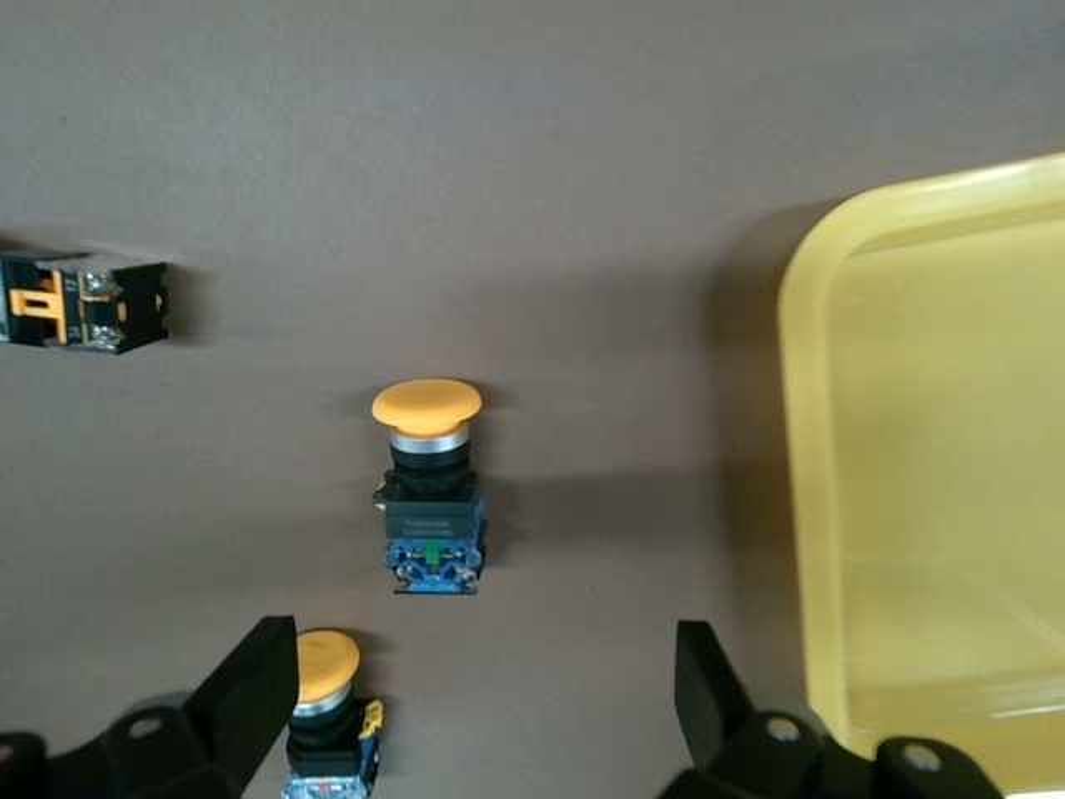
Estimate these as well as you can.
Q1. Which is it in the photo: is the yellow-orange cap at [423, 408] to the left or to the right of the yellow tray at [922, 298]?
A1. Left.

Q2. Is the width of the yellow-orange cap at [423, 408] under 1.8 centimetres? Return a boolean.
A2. False

